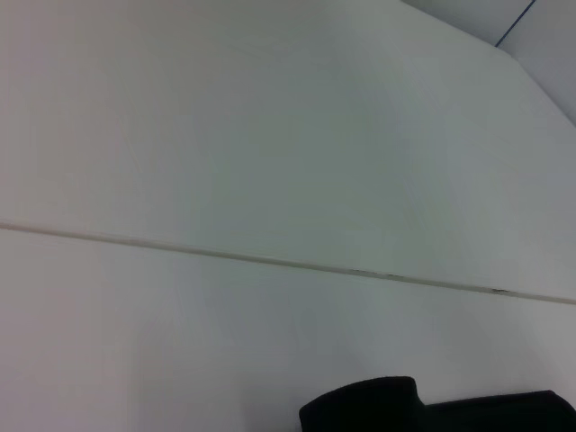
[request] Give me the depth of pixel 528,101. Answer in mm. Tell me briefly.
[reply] It's roughly 822 millimetres from the lens.
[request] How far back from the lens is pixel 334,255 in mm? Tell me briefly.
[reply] Depth: 349 millimetres.
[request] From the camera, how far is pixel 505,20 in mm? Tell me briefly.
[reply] Depth: 965 millimetres.
